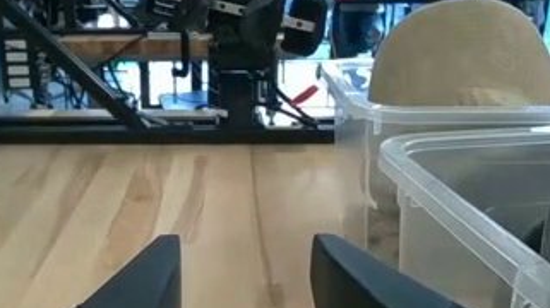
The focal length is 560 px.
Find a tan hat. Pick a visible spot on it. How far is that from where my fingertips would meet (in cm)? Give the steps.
Where the fingertips would meet: at (258, 269), depth ≈ 10.9 cm
Tan hat: at (465, 55), depth ≈ 42.9 cm
Ahead = object depth - fingertip depth = 42.9 - 10.9 = 32.0 cm
Right of the fingertips ≈ 19.1 cm
Down from the fingertips ≈ -11.1 cm
Distance = √(ahead² + right² + down²) = √(32.0² + 19.1² + (-11.1)²) = 38.9 cm
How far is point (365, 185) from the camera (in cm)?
40.4
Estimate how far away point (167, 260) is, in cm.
9.1
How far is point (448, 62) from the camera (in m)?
0.429
